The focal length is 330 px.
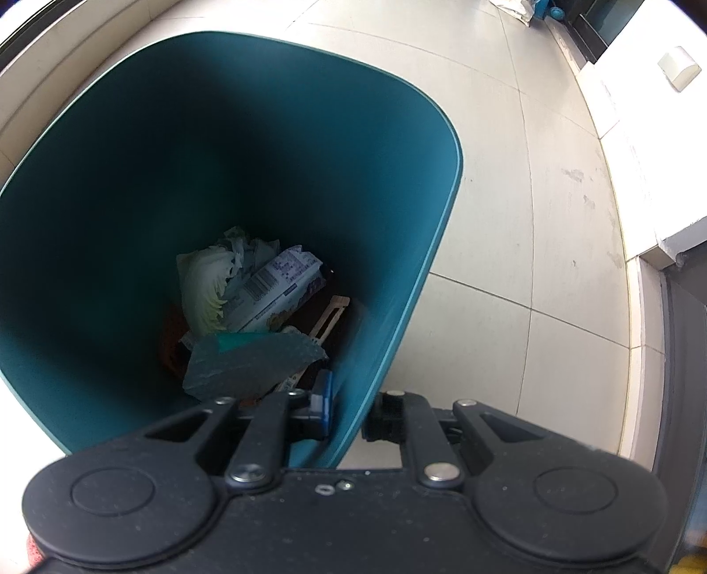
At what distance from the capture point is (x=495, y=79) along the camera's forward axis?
0.598 metres

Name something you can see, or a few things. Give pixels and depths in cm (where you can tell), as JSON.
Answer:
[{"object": "cabbage leaf", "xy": [201, 287], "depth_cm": 26.7}, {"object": "white ledge", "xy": [640, 176]}, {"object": "grey-green sheet", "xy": [248, 361]}, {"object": "printed wrapper", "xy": [274, 287], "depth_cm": 33.7}, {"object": "teal trash bin", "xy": [397, 274]}]

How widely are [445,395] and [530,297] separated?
0.656 feet

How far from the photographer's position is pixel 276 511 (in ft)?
0.156

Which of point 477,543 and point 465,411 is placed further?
point 465,411

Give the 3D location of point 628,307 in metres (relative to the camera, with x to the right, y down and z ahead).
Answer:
(0.540, 0.009, 0.459)

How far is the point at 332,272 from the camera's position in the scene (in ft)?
1.194

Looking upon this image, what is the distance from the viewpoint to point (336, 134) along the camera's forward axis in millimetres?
200

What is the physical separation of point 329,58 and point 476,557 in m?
0.210

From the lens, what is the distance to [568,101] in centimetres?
64.2

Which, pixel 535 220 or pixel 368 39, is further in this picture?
pixel 368 39

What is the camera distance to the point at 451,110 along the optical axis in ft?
1.728

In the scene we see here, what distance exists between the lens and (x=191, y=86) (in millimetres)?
180

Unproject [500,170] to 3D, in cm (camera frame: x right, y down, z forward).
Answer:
(26.7, -23.1, 49.6)

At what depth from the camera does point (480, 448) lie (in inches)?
2.66

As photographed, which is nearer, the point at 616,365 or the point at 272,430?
the point at 272,430

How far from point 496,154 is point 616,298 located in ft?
1.154

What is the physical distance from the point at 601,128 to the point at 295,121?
90.3 centimetres
